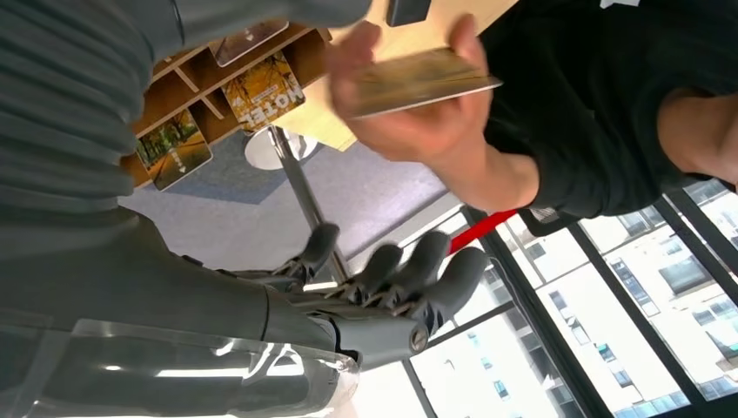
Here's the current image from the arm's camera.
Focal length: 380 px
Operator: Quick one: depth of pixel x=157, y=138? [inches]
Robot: 11.4 inches.
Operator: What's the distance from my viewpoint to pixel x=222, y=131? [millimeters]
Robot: 286 millimeters.
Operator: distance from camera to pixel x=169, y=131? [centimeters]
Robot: 29.0 centimeters.
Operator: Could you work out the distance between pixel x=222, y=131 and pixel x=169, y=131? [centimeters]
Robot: 4.3 centimeters.
